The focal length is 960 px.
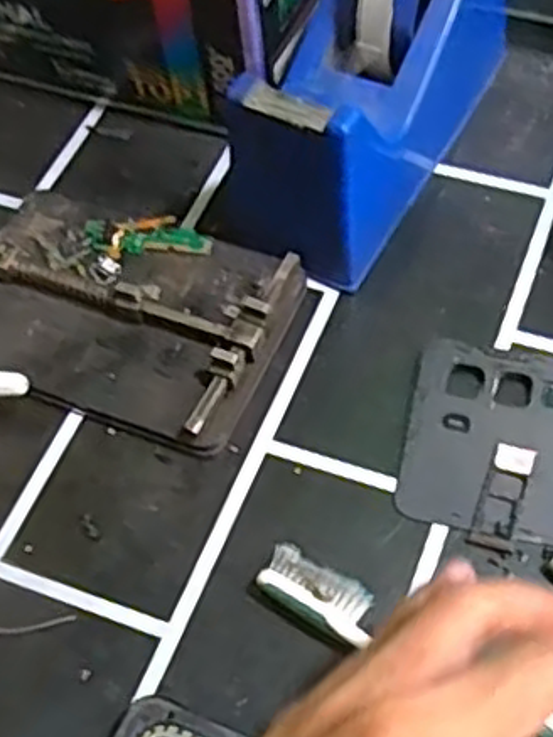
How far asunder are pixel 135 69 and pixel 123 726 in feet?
0.92

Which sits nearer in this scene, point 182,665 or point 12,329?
point 182,665

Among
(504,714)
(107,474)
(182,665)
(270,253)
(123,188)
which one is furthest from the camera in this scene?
(123,188)

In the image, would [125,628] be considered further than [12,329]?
No

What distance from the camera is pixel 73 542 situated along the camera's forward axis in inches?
13.16

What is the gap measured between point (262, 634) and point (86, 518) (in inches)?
2.98

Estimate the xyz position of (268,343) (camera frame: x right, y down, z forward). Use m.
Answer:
(-0.003, -0.009, 0.366)

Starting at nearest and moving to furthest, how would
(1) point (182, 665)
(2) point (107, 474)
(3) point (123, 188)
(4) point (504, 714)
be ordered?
(4) point (504, 714)
(1) point (182, 665)
(2) point (107, 474)
(3) point (123, 188)

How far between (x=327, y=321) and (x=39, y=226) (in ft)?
0.42

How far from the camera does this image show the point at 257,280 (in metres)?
0.38

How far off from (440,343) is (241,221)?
9.5cm

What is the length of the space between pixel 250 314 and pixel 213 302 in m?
0.03

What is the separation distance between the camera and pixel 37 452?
35.6cm

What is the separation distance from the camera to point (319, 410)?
358mm

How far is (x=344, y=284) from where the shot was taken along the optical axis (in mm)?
380

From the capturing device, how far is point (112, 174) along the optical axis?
0.43 metres

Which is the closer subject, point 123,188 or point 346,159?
point 346,159

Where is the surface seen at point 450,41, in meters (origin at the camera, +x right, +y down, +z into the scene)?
(0.068, -0.127, 0.381)

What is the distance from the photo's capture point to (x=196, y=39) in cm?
39.8

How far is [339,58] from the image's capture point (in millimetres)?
388

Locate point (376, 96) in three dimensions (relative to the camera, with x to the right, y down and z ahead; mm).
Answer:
(39, -106, 382)

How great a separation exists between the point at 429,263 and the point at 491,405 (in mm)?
72

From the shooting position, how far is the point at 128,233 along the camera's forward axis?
39.8cm
